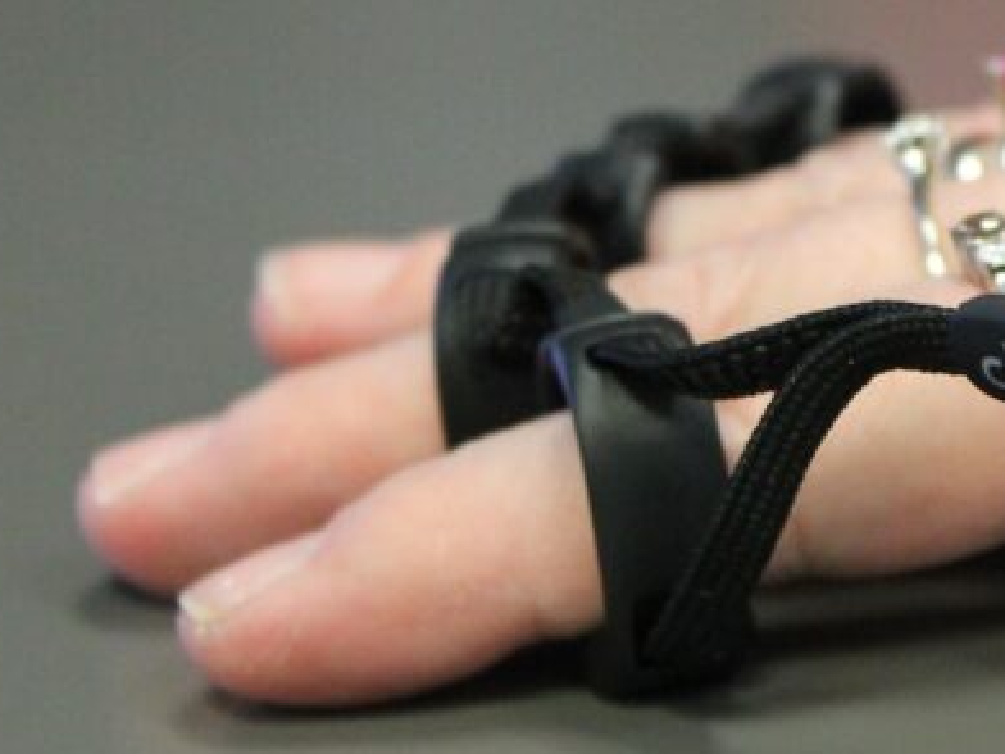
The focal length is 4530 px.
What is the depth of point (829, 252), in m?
0.388
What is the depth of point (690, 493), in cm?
34.2
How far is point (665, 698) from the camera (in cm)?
34.4
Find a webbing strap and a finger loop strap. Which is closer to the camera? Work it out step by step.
Webbing strap: at (996, 368), depth ≈ 31.6 cm
Finger loop strap: at (611, 221), depth ≈ 41.4 cm
Compare the depths: 31.6 < 41.4
Closer to the camera: webbing strap
